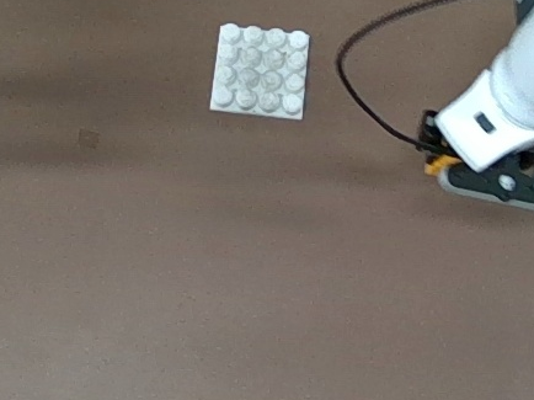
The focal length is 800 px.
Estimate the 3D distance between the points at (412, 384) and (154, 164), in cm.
43.7
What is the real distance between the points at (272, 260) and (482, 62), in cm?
41.8
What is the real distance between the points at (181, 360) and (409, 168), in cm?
39.8
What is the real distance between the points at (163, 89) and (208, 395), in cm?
41.7
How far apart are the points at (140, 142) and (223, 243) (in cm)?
18.0
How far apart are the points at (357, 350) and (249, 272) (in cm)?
16.7
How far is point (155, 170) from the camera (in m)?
1.097
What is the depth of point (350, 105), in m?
1.127
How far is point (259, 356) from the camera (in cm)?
101.5
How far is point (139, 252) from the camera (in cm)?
105.9
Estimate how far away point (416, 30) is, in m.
1.163
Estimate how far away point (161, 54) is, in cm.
115.6
